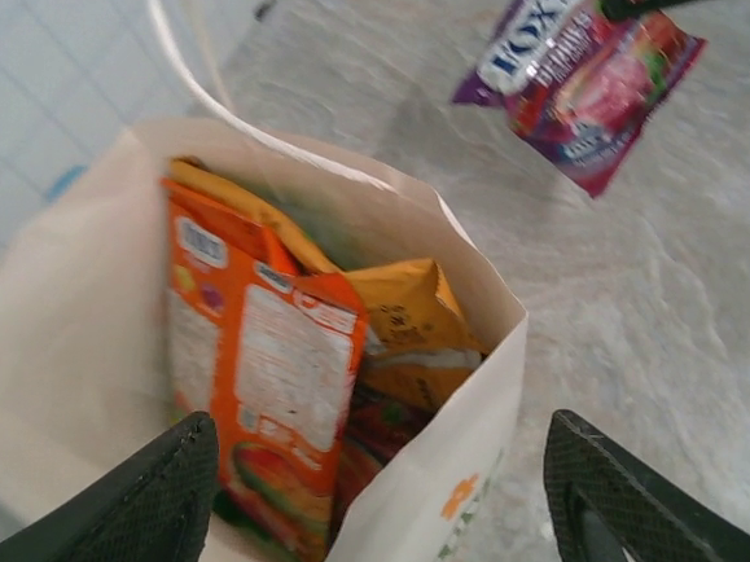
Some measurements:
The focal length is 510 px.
**If this photo were printed on thin paper and viewed through the back against a light, would the orange packet at pixel column 272, row 380 appear to the left or right of the yellow packet at pixel column 408, row 321?**
right

**In the camera's view, would moving the gripper a little to the right bring it sideways nearer to the orange packet at pixel column 272, row 380?**
no

